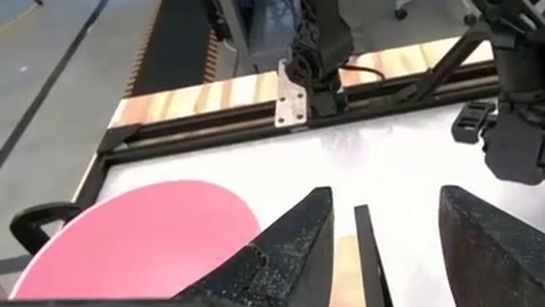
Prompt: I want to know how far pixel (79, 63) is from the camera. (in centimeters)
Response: 298.1

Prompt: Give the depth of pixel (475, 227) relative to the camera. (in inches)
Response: 3.1

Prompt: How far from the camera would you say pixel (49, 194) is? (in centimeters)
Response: 211.4

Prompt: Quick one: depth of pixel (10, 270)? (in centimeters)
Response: 184.6

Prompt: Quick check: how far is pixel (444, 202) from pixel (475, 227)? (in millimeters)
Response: 19

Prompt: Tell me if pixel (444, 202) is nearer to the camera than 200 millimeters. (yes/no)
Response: yes

